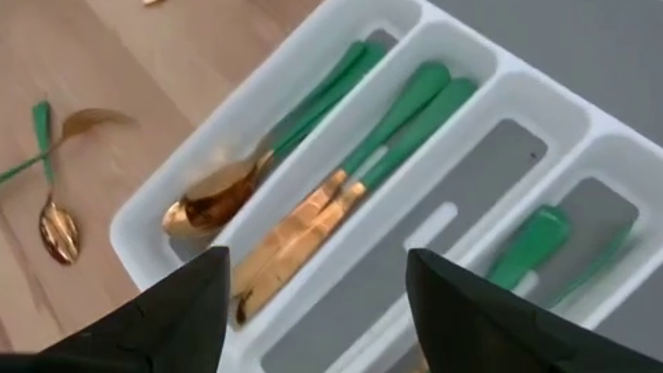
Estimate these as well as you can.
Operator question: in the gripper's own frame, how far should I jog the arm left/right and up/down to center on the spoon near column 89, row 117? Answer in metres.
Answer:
You'd move 0.184 metres to the left and 0.027 metres down.
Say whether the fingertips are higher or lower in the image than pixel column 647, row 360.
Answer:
The fingertips are higher in the image.
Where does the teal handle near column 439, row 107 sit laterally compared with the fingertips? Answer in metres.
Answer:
Estimate: 0.097 metres to the right.
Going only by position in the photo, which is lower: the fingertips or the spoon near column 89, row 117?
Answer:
The fingertips are lower in the photo.
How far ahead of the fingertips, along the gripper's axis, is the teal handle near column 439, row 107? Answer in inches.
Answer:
7.9 inches forward.
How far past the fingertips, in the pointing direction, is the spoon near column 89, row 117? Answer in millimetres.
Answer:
303 millimetres or so.
